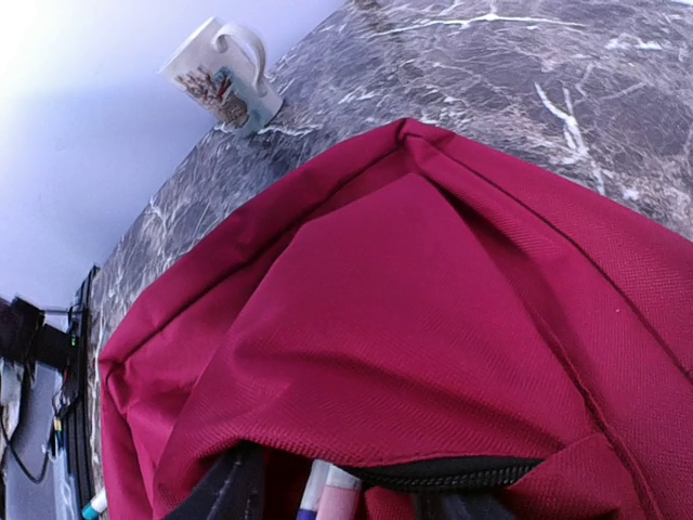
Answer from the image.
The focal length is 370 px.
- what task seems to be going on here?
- maybe putting pens in a bag or taking them out
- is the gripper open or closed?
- can't tell, its fingers aren't clearly visible
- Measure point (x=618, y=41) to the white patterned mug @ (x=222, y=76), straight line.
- 379 mm
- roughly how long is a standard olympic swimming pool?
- 50 metres
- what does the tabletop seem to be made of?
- dark marble or a marble-look surface
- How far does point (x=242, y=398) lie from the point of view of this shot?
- 86 mm
